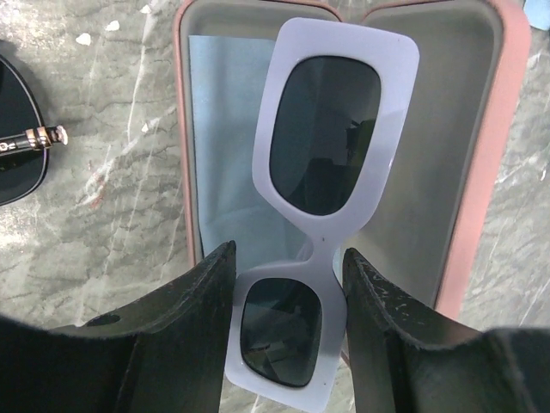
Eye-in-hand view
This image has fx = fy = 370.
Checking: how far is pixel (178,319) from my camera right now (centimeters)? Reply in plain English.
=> 8.0 centimeters from the camera.
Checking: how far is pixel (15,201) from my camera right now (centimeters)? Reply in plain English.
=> 14.8 centimeters from the camera.
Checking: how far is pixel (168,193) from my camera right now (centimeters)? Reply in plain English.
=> 16.5 centimeters from the camera.
